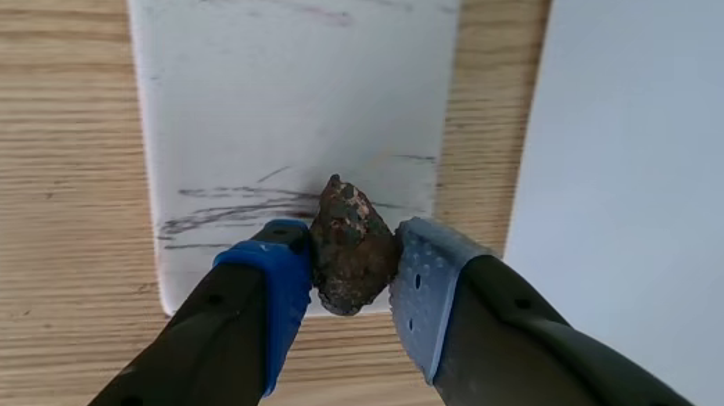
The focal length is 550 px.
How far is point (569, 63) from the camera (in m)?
0.12
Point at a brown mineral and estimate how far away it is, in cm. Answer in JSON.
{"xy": [350, 248], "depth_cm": 12.5}
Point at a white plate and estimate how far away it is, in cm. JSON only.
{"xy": [286, 67], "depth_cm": 9.8}
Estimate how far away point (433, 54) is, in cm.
10.1
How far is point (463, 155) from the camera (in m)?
0.12
